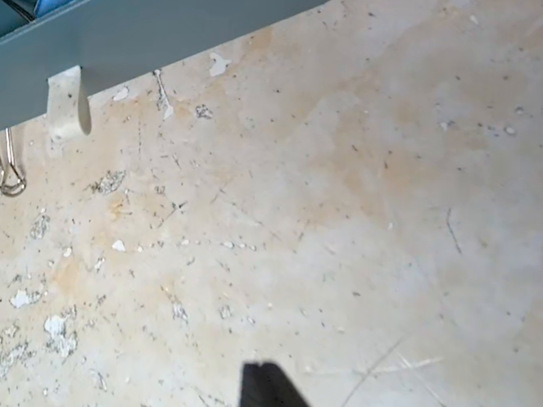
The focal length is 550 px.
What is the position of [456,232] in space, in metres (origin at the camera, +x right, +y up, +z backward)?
(0.065, -0.007, -0.246)

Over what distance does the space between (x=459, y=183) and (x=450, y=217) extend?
13 mm

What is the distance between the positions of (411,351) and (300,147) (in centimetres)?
8.2

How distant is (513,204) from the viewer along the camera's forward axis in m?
0.24

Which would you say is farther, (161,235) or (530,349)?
(161,235)

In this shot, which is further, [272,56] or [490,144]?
[272,56]

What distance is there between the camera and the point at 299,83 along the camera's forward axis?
0.26 metres

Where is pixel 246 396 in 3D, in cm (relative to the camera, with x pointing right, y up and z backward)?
(-0.5, -2.8, -10.0)

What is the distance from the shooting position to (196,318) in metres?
0.28

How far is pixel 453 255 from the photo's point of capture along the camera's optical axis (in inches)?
9.68

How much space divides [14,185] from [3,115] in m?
0.12

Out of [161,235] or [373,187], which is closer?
[373,187]

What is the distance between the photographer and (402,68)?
0.25m

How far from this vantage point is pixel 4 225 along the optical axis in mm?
313

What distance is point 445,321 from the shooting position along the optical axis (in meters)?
0.25

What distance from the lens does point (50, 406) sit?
0.987 ft

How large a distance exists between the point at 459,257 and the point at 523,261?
19 mm

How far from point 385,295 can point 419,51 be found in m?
0.09

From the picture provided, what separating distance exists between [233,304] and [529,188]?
12.2cm

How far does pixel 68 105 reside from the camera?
0.17 meters

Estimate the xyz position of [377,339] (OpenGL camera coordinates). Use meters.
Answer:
(0.037, -0.046, -0.254)
